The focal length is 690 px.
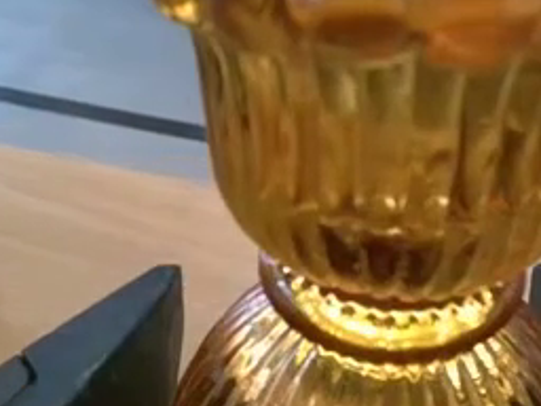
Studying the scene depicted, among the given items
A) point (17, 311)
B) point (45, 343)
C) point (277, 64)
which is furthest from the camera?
point (17, 311)

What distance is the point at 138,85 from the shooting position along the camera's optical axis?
1898 mm

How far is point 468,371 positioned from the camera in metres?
0.07

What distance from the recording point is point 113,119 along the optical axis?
176.3cm

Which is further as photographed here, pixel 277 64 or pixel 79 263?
pixel 79 263

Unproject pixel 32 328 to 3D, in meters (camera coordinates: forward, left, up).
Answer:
(0.134, 0.045, -0.024)

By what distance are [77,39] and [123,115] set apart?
0.41 m

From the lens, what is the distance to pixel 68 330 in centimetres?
8.2

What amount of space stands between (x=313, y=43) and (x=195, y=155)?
1.67m

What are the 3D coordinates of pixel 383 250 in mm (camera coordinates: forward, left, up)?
(67, -11, -5)

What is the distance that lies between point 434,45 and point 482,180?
0.01 metres

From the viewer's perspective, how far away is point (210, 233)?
161mm

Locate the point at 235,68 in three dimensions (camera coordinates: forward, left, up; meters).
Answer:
(0.060, 0.003, 0.012)

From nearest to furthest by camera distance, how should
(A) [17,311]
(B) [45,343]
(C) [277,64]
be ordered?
(C) [277,64]
(B) [45,343]
(A) [17,311]

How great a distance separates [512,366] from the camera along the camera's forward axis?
0.07 m

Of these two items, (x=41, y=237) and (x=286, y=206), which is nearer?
(x=286, y=206)

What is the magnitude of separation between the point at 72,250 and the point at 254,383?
0.08m

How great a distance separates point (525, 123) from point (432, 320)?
2.5cm

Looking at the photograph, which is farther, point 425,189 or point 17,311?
point 17,311

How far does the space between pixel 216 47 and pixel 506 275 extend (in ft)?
0.12

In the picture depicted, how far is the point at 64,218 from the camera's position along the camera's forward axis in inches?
6.20

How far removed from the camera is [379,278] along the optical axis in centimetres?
6.9

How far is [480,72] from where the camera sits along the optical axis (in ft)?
0.18
